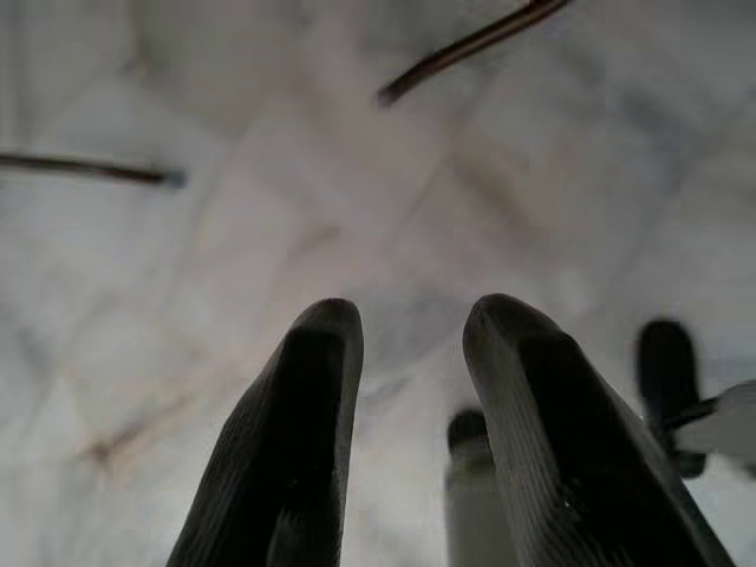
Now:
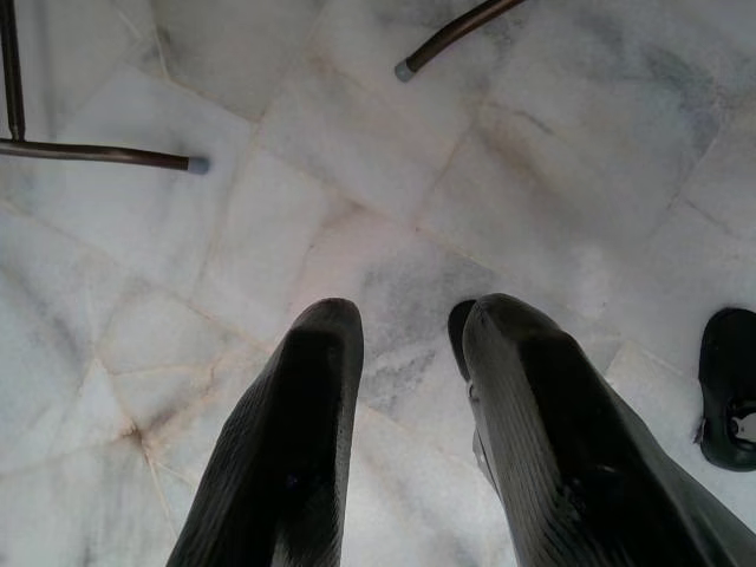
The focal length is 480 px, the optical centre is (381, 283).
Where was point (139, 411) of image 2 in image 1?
[104, 428]
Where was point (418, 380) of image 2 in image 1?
[386, 409]
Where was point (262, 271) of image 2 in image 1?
[235, 291]
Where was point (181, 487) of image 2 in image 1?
[145, 506]
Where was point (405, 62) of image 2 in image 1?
[387, 88]
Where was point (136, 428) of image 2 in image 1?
[100, 445]
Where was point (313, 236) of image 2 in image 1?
[287, 258]
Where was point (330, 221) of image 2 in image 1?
[305, 244]
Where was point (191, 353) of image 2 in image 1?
[160, 371]
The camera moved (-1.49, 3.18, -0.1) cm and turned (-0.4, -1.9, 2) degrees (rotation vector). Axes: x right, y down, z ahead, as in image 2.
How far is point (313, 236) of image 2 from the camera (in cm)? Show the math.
Same point in image 1: (287, 258)
Lens distortion: small
With the camera's turn undone = (287, 258) rotated by (0.4, 1.9, -2) degrees = (303, 258)
Parallax in y = 258 − 236 = 22 px
Pixels from centre = 258 − 283 = -25 px
Depth = (focal length × move down − pixels from centre × move ahead) ÷ parallax = (480 × 3.18 − (-25) × (-0.1)) ÷ 22 = (1526.4 − 2.5) ÷ 22 = 1523.9 ÷ 22 = 69.3 cm
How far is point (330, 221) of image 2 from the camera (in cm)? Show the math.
Same point in image 1: (305, 244)
Lens distortion: small
With the camera's turn undone = (305, 244) rotated by (0.4, 1.9, -2) degrees = (320, 243)
Parallax in y = 243 − 221 = 22 px
Pixels from centre = 243 − 283 = -40 px
Depth = (focal length × move down − pixels from centre × move ahead) ÷ parallax = (480 × 3.18 − (-40) × (-0.1)) ÷ 22 = (1526.4 − 4) ÷ 22 = 1522.4 ÷ 22 = 69.2 cm
